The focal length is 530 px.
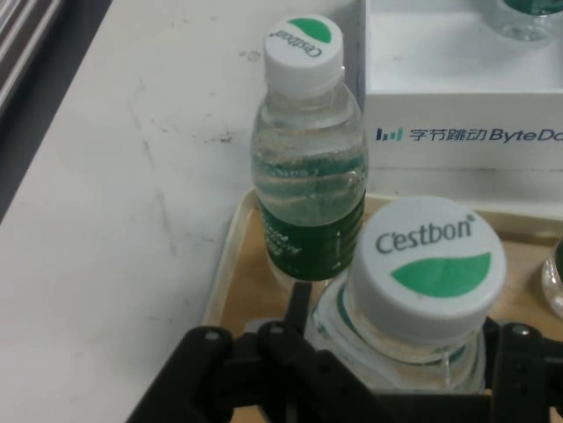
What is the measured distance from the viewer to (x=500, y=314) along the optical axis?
0.335m

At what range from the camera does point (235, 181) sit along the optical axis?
1.332ft

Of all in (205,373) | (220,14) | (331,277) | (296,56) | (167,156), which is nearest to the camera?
(205,373)

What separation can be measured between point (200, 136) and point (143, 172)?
0.054 m

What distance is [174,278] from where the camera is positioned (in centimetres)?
36.7

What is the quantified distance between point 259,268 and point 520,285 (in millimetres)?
169

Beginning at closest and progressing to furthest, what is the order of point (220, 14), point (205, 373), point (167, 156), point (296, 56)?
point (205, 373), point (296, 56), point (167, 156), point (220, 14)

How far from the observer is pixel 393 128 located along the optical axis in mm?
365

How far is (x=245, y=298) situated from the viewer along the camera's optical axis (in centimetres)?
35.3

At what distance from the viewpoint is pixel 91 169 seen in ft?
1.383

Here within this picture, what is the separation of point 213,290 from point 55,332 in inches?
4.23

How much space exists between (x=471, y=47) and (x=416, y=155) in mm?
137

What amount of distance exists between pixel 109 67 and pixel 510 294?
377 millimetres

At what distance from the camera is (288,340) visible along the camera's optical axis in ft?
0.429

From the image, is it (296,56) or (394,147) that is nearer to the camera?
(296,56)

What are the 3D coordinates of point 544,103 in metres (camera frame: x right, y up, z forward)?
(0.164, 0.067, 0.336)

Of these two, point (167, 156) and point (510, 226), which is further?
point (167, 156)

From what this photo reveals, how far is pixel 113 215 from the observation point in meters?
0.398

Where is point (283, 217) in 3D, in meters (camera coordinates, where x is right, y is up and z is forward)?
(0.001, -0.003, 0.271)

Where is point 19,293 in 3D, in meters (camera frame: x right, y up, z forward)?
(-0.181, -0.057, 0.370)

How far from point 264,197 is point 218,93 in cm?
21.1

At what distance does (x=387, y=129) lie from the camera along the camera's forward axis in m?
0.365

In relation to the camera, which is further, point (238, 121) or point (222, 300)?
point (238, 121)
